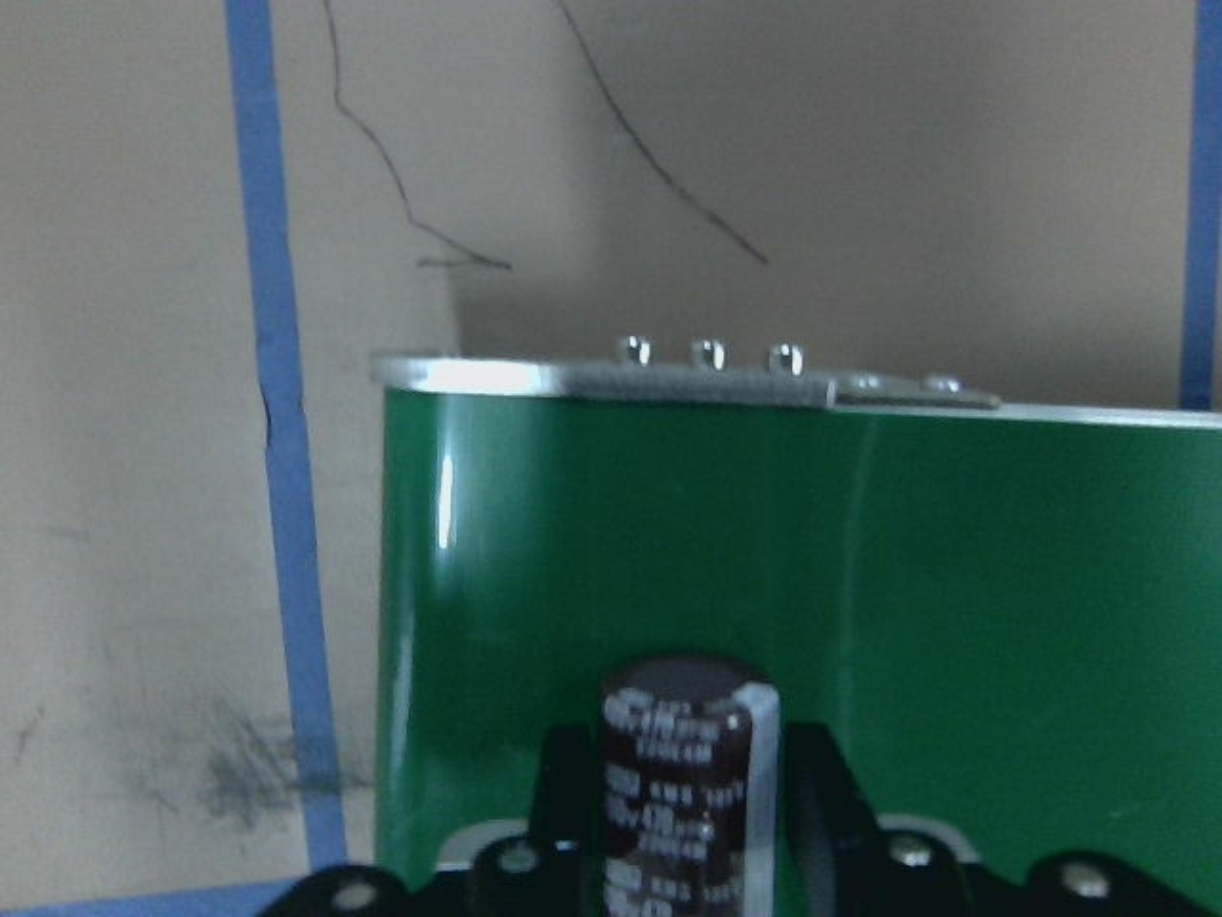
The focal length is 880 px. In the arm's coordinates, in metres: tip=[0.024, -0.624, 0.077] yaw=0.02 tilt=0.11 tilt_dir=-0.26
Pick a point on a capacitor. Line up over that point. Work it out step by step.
Capacitor: at (690, 721)
Going straight down, the gripper lands at: (684, 778)
Offset right in the picture ≈ -0.004 m
Offset up in the picture ≈ 0.022 m
Picture right, in the arm's axes = (cos(yaw), sin(yaw)) = (cos(0.02), sin(0.02)) = (1.000, 0.020)
Picture up, in the arm's axes = (-sin(yaw), cos(yaw)) = (-0.020, 1.000)
Move = offset right × picture right + offset up × picture up = -0.004 × (1.000, 0.020) + 0.022 × (-0.020, 1.000) = (-0.004, 0.022) m
Target = tip + move = (0.024, -0.624) + (-0.004, 0.022) = (0.020, -0.602) m
Length of the move = √((-0.004)² + 0.022²) = 0.022 m
Lined up before moving (within 0.02 m)? 0.022 ≥ 0.02, so no
